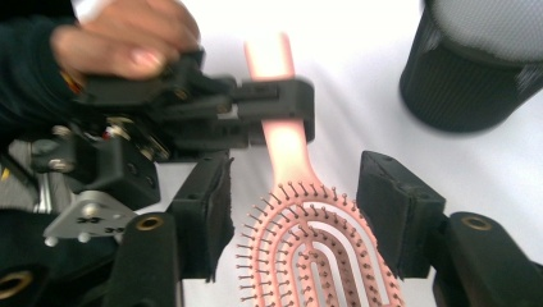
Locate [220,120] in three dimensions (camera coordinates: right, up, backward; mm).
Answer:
(-34, 22, -187)

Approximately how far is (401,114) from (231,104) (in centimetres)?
15.2

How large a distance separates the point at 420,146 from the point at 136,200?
0.204 metres

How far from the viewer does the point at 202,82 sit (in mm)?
140

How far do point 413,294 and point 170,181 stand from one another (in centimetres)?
21.9

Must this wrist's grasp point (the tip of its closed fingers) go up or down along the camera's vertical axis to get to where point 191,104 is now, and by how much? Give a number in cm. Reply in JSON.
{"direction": "up", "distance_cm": 3.2}

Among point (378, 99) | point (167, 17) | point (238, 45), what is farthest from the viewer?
point (238, 45)

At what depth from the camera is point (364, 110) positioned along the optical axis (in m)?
0.237

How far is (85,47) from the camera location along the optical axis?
0.142 m

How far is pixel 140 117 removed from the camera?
0.157 m

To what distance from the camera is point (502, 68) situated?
0.128 metres

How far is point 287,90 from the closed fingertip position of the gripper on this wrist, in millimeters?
48

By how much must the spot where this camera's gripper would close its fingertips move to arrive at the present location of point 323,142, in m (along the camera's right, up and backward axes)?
(0.036, 0.016, -0.126)

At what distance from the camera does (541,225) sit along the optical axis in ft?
0.599

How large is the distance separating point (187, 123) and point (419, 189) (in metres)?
0.150

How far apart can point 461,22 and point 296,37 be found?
0.532 ft

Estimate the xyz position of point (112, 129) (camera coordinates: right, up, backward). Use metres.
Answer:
(-0.091, 0.014, -0.159)

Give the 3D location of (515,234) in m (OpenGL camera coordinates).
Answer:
(0.163, -0.054, -0.185)

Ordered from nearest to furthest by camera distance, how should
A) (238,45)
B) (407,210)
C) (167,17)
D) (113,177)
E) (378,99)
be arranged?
1. (407,210)
2. (113,177)
3. (167,17)
4. (378,99)
5. (238,45)

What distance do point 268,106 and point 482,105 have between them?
13.6cm

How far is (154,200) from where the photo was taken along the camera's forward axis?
161mm

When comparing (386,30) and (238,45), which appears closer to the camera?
(386,30)

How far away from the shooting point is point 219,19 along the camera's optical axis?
30.8 centimetres

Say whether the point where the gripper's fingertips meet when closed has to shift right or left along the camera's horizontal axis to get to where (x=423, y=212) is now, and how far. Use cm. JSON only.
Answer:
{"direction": "right", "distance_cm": 2.8}

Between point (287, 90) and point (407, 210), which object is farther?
point (287, 90)

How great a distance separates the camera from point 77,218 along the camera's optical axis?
0.146 meters

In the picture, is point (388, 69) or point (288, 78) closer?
point (288, 78)
